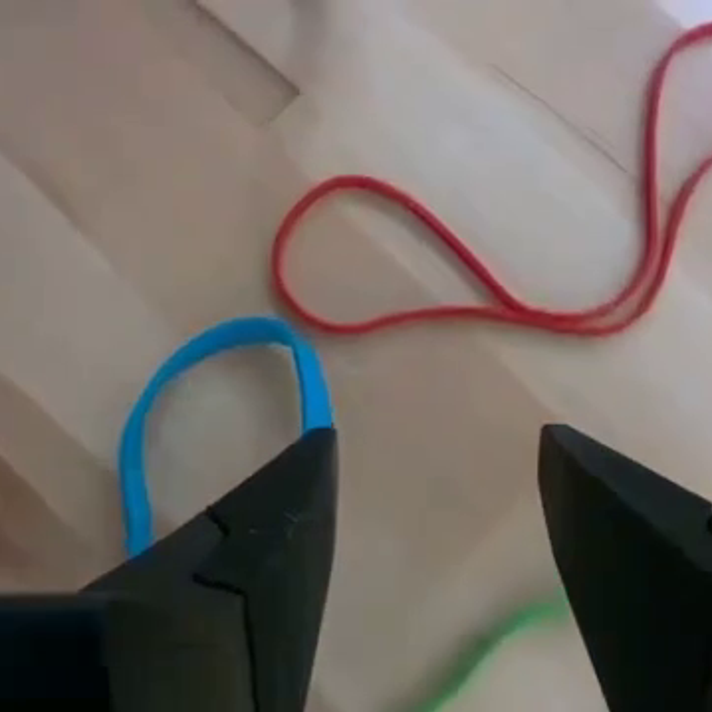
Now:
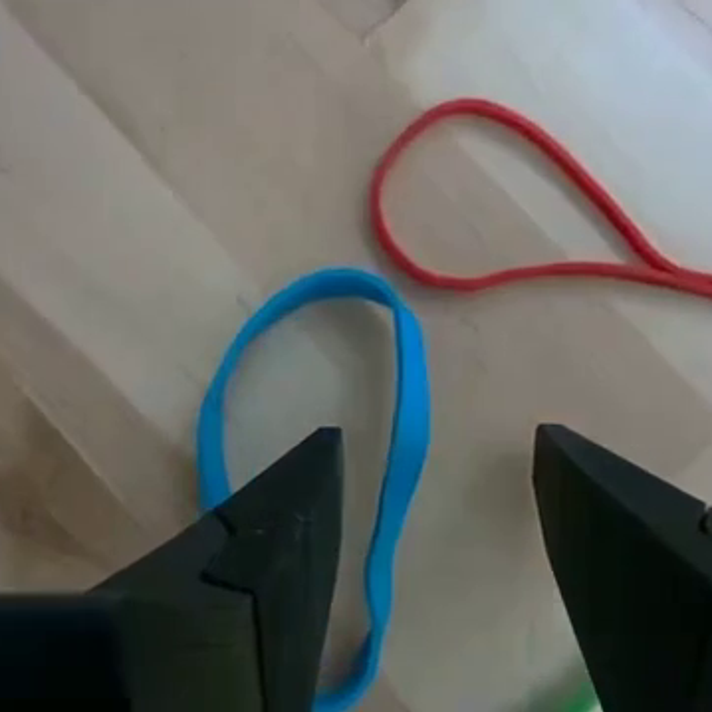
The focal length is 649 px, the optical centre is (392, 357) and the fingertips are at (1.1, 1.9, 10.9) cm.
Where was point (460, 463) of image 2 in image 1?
[364, 483]
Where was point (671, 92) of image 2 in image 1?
[519, 162]
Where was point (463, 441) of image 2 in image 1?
[363, 463]
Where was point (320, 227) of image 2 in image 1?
[229, 285]
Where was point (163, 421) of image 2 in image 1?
[99, 451]
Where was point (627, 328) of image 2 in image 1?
[491, 360]
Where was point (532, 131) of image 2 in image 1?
[405, 200]
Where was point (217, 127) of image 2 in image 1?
[141, 204]
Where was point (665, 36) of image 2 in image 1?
[513, 117]
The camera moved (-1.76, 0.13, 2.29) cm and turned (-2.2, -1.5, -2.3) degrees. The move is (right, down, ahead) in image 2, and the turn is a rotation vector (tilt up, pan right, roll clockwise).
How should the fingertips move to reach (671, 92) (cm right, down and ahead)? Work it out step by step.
In image 1: (519, 162)
Lens distortion: small
With the camera's turn undone = (519, 162) rotated by (2.2, 1.5, 2.3) degrees = (547, 139)
Disparity in x = 547 - 671 = -124 px
Pixels from centre = 547 - 392 = 155 px
Depth = (focal length · move right - pixels from centre · move ahead) / disparity = (649 · (-1.76) - 155 · 2.29) / (-124) = (-1142.24 - 354.95) / (-124) = -1497.19 / (-124) = 12.1 cm
Right of the camera = (x - centre x) · depth / focal length = (671 - 392) · 12.1 / 649 = 5.2 cm
Down from the camera = (y - centre y) · depth / focal length = (92 - 357) · 12.1 / 649 = -4.9 cm
Offset = (right, down, depth) - fingertips = (5.2, -4.9, 12.1) - (1.1, 1.9, 10.9) = (4.1, -6.8, 1.2) cm
If I closed now, would that point be between the fingertips? no
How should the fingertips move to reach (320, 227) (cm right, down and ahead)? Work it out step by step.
In image 1: (229, 285)
Lens distortion: small
With the camera's turn undone = (229, 285) rotated by (2.2, 1.5, 2.3) degrees = (250, 254)
Disparity in x = 250 - 320 = -70 px
Pixels from centre = 250 - 392 = -142 px
Depth = (focal length · move right - pixels from centre · move ahead) / disparity = (649 · (-1.76) - (-142) · 2.29) / (-70) = (-1142.24 - (-325.18)) / (-70) = -817.06 / (-70) = 11.7 cm
Right of the camera = (x - centre x) · depth / focal length = (320 - 392) · 11.7 / 649 = -1.3 cm
Down from the camera = (y - centre y) · depth / focal length = (227 - 357) · 11.7 / 649 = -2.3 cm
Offset = (right, down, depth) - fingertips = (-1.3, -2.3, 11.7) - (1.1, 1.9, 10.9) = (-2.4, -4.2, 0.8) cm
If I closed now, would that point be between the fingertips? no
